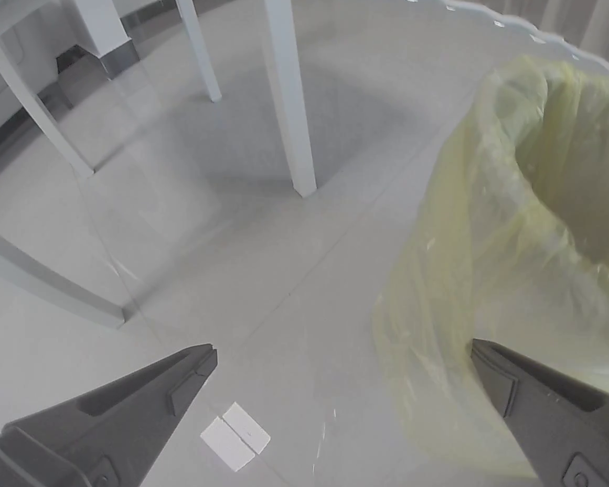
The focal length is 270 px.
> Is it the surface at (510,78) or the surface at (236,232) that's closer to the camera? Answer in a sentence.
Looking at the surface at (510,78) and the surface at (236,232), what sits nearer the lens is the surface at (510,78).
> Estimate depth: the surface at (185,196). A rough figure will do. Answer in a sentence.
The camera is separated from the surface at (185,196) by 18 inches.
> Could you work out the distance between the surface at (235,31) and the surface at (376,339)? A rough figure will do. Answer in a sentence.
The surface at (376,339) lies at a distance from the surface at (235,31) of about 43 inches.
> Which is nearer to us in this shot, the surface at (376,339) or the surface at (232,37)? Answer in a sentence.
Looking at the surface at (376,339) and the surface at (232,37), the camera sits closer to the surface at (376,339).
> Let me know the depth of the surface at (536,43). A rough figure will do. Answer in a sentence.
Relative to the camera, the surface at (536,43) sits at a depth of 25 inches.
